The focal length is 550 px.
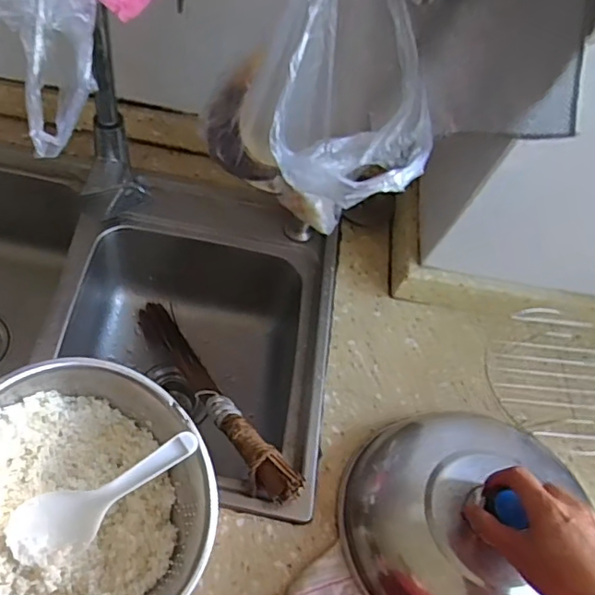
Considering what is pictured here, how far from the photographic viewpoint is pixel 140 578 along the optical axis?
402 millimetres

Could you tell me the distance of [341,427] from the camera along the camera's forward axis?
2.073 ft

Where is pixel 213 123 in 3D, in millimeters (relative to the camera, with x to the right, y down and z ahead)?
(-88, -168, 563)

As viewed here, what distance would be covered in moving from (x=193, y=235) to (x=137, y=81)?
0.22 metres

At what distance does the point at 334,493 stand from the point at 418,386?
6.93 inches

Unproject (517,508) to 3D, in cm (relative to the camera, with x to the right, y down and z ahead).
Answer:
(18.4, 18.5, 50.3)

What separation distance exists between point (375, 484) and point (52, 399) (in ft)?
1.13

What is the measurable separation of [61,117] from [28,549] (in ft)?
1.17

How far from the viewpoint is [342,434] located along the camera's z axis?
629 millimetres

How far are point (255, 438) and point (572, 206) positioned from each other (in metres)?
0.73

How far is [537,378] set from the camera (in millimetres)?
721

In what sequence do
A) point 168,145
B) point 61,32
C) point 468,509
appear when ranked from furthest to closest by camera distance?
point 168,145 > point 468,509 > point 61,32

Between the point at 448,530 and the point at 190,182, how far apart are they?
21.09 inches

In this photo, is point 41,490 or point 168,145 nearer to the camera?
point 41,490

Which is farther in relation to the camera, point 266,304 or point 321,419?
point 266,304

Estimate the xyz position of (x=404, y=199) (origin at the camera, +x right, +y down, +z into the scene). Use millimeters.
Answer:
(130, -123, 803)

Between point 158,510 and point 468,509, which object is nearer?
point 158,510

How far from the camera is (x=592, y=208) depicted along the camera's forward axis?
101.8 cm

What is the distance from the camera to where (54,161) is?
74.0 cm

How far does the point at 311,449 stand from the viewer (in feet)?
1.95

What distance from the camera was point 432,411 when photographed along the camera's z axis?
0.67 metres

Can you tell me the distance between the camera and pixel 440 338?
73.5cm

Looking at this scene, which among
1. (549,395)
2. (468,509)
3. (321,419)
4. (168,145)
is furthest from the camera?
(168,145)
